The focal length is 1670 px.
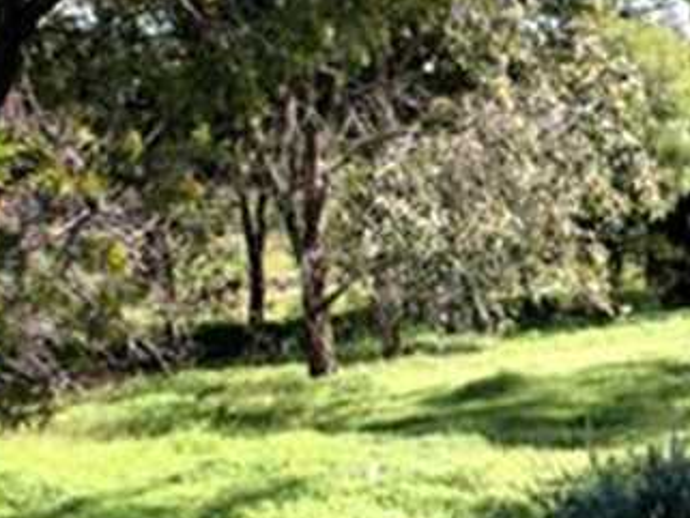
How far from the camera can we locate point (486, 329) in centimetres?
1815

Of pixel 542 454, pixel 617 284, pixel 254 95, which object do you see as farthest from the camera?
pixel 617 284

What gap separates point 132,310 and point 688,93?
15.7 m

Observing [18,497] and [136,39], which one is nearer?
[136,39]

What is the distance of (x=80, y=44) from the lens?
27.0 feet

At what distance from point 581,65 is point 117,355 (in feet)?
28.9

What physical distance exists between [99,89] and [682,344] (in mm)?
8964

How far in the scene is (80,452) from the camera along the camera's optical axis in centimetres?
1320

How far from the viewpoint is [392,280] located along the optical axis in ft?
52.5

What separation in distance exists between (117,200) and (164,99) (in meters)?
0.52

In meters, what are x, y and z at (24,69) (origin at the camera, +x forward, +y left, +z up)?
(8.13, 1.52, 0.91)

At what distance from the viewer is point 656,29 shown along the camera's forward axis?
73.2 ft

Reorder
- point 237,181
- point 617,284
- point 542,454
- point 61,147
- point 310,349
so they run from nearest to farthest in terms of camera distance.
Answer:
point 61,147
point 542,454
point 237,181
point 310,349
point 617,284

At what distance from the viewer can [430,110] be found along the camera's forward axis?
15.9m

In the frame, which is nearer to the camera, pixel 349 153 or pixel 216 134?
pixel 216 134

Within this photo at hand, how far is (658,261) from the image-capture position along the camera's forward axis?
23.0 meters

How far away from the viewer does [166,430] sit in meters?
14.4

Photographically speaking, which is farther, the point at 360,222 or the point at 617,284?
the point at 617,284

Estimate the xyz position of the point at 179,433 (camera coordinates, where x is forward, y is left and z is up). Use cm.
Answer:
(1402, 134, -142)

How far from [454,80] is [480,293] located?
2.09 meters

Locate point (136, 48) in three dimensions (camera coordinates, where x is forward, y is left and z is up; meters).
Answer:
(8.17, 1.00, 1.02)

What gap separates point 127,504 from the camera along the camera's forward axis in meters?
10.8

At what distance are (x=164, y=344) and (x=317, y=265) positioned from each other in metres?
3.76
